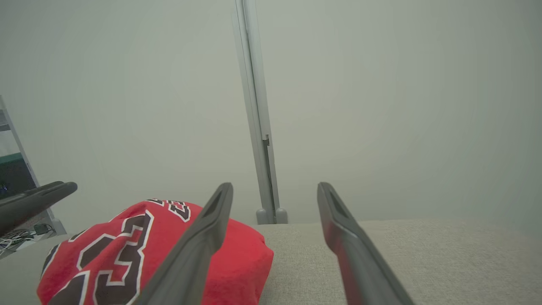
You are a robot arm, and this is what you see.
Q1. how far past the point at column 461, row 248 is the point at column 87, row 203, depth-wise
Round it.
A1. By about 55 centimeters.

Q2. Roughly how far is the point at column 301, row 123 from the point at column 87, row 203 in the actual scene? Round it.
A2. Looks like 91 centimeters.

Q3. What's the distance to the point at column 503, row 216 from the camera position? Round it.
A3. Somewhere near 61 centimeters.

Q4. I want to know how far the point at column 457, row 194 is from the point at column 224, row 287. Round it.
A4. That's roughly 74 centimeters.

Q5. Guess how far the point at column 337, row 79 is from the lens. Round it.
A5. Close to 58 centimeters.

